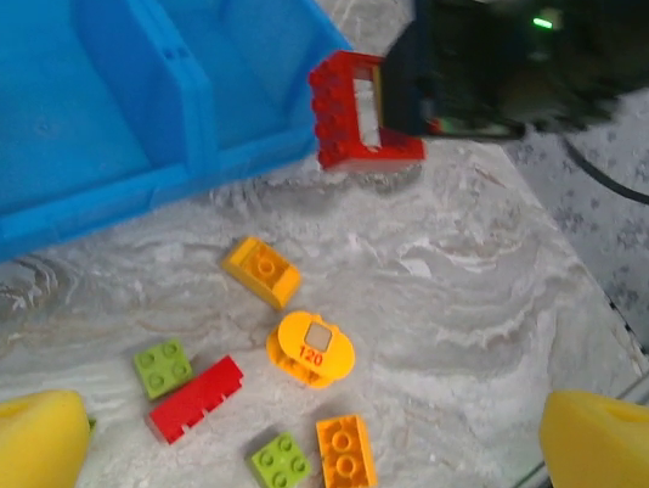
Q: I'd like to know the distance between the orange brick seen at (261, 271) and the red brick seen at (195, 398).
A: 4.6 inches
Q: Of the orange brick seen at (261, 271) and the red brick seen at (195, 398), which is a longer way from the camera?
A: the orange brick
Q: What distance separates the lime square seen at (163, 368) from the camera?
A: 12.4 inches
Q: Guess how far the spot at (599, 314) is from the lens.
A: 21.4 inches
